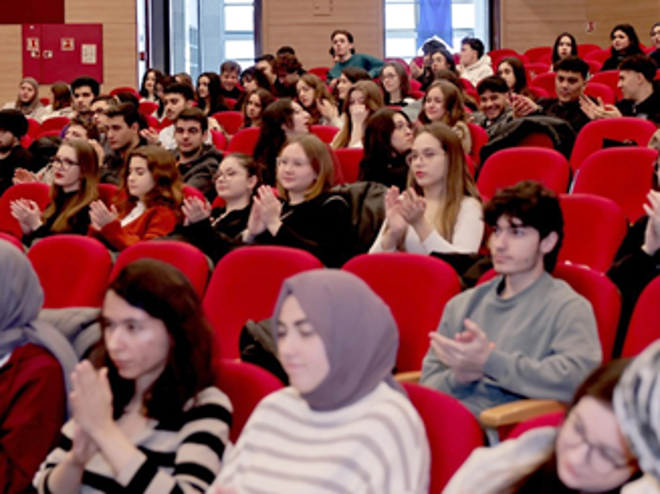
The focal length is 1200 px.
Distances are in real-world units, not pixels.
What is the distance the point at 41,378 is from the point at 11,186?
3.31 metres

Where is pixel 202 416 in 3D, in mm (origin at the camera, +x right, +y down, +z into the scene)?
(-232, 311, 2263)

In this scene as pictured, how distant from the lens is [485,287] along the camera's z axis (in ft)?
9.43

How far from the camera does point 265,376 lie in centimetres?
238

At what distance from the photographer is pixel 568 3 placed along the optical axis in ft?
38.9

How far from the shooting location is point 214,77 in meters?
8.38

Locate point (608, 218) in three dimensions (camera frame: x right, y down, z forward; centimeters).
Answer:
(87, -9, 373)

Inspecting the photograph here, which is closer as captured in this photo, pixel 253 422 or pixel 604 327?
pixel 253 422

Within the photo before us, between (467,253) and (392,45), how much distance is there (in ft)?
28.8

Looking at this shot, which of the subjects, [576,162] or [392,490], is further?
[576,162]

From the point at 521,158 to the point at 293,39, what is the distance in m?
7.44

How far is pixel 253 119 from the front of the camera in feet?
22.5

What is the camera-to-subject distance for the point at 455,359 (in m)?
2.51

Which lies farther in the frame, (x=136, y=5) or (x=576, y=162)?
(x=136, y=5)

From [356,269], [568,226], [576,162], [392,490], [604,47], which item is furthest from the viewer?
[604,47]

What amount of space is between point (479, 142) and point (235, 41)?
714 cm

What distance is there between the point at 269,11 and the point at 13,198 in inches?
268

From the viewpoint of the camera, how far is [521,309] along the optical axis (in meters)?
2.75

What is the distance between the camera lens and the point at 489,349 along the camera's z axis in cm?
250

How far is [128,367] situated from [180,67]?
10.5 metres

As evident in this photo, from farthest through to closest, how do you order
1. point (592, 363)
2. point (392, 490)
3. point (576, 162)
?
point (576, 162)
point (592, 363)
point (392, 490)

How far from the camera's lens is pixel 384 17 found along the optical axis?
11975 mm

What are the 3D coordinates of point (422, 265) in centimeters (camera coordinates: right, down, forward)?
(24, 5, 308)
